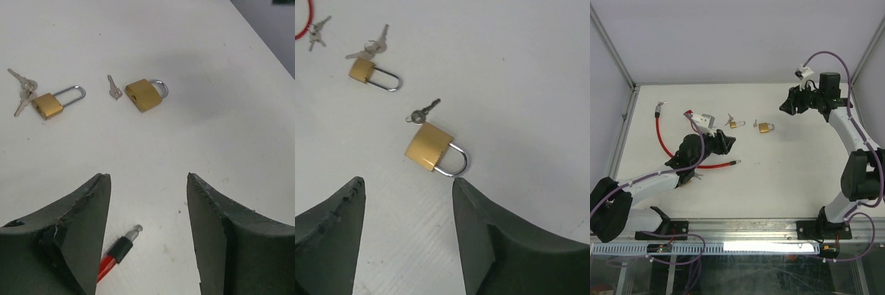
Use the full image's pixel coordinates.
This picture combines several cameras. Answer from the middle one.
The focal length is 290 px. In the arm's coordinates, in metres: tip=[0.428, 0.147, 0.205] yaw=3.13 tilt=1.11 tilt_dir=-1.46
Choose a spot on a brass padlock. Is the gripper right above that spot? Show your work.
Brass padlock: at (433, 148)
Going straight down, the gripper lands at: (453, 199)
Error right in the image ≈ -0.020 m
Error up in the image ≈ 0.058 m
Image right, in the arm's axes = (cos(yaw), sin(yaw)) = (cos(3.13), sin(3.13)) = (-1.000, 0.012)
Image up, in the arm's axes = (-sin(yaw), cos(yaw)) = (-0.012, -1.000)
Move = error right · image right + error up · image up = -0.020 · (-1.000, 0.012) + 0.058 · (-0.012, -1.000) = (0.019, -0.058) m
Target = tip + move = (0.428, 0.147) + (0.019, -0.058) = (0.447, 0.089) m
Distance to move = √(0.019² + (-0.058)²) = 0.061 m
Lined up (within 0.02 m)? 0.061 ≥ 0.02, so no
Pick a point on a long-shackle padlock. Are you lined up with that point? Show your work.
Long-shackle padlock: at (372, 72)
Going straight down, the gripper lands at: (453, 199)
Error right in the image ≈ -0.104 m
Error up in the image ≈ 0.170 m
Image right, in the arm's axes = (cos(yaw), sin(yaw)) = (cos(3.13), sin(3.13)) = (-1.000, 0.012)
Image up, in the arm's axes = (-sin(yaw), cos(yaw)) = (-0.012, -1.000)
Move = error right · image right + error up · image up = -0.104 · (-1.000, 0.012) + 0.170 · (-0.012, -1.000) = (0.102, -0.171) m
Target = tip + move = (0.428, 0.147) + (0.102, -0.171) = (0.530, -0.024) m
Distance to move = √(0.102² + (-0.171)²) = 0.199 m
Lined up (within 0.02 m)? 0.199 ≥ 0.02, so no
